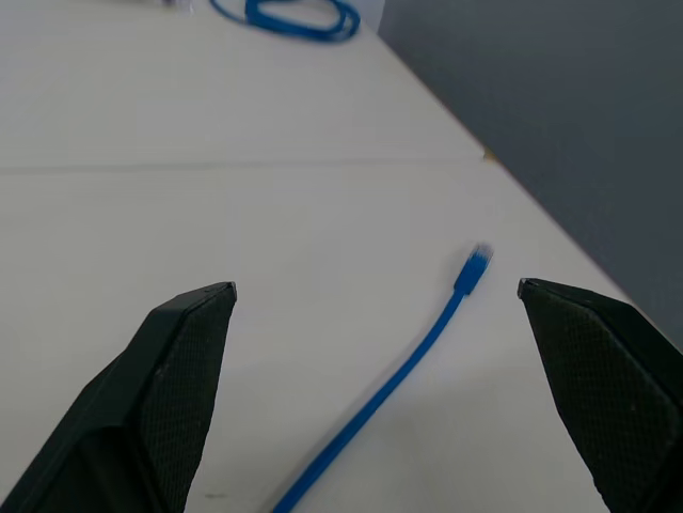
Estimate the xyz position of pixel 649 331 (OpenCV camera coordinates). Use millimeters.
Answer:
(52, 12, 69)

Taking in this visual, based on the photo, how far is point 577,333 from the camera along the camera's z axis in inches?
3.10

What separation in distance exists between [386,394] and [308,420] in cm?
3.6

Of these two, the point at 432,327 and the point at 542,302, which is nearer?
the point at 542,302

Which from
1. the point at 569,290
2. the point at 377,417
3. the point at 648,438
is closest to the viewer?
the point at 648,438

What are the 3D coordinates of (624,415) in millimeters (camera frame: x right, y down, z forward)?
(46, 25, 66)

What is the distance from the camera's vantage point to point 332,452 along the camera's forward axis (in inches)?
6.25

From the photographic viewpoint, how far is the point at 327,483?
0.15 meters

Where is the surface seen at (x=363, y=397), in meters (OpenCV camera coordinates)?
(0.011, 0.059, 0.177)

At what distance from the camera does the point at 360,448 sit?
0.16 metres

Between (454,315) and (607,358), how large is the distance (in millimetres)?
149

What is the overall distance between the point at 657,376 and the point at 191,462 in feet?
0.25

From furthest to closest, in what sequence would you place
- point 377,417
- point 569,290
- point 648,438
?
point 377,417
point 569,290
point 648,438

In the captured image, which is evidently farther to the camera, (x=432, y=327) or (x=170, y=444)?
(x=432, y=327)

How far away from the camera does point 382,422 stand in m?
0.17

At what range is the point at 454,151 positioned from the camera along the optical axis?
0.38 meters

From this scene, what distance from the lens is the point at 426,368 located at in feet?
0.63

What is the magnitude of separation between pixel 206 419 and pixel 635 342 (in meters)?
0.08

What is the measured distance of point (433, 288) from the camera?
0.23 metres

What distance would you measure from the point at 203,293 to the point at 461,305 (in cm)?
16.4

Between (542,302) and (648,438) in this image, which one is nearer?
(648,438)

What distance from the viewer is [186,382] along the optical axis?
0.07 meters

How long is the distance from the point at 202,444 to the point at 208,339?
0.02 m
